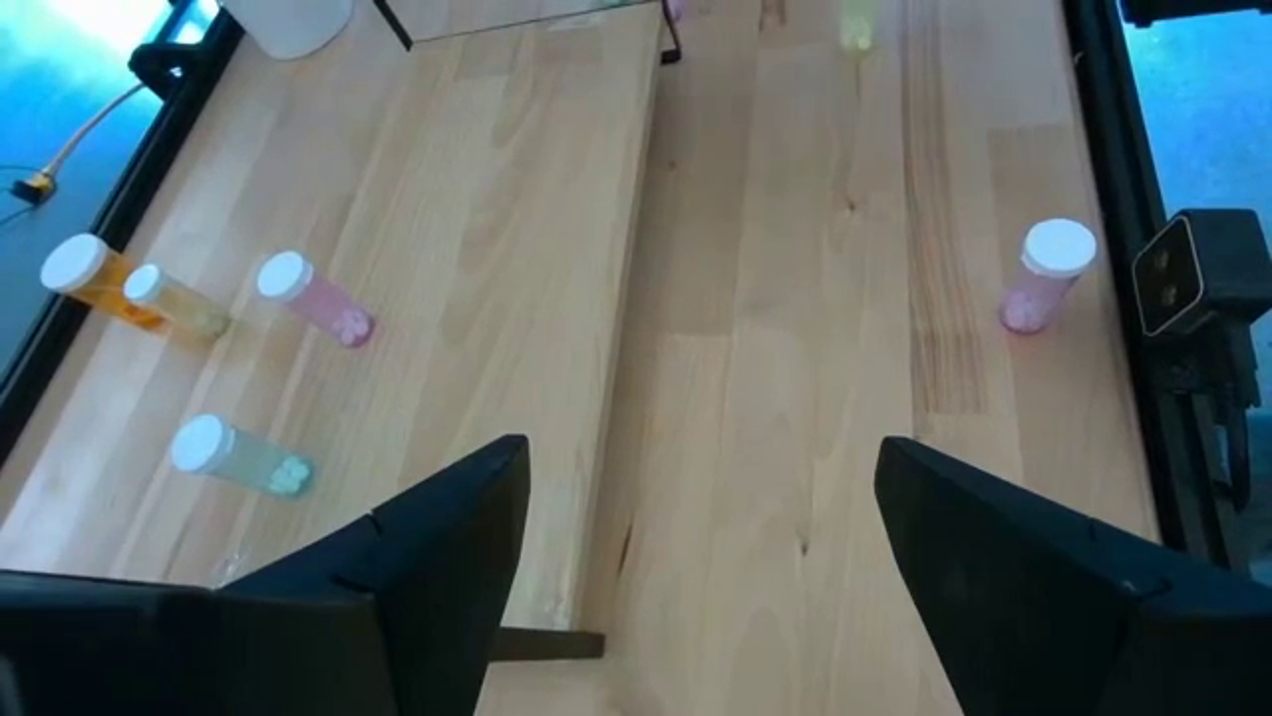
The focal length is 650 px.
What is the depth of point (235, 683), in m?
0.04
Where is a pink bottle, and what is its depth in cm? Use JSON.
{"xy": [289, 281], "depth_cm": 31.9}
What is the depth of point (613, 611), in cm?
31.3
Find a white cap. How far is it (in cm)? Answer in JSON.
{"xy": [1058, 257], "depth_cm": 27.0}
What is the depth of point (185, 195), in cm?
55.2
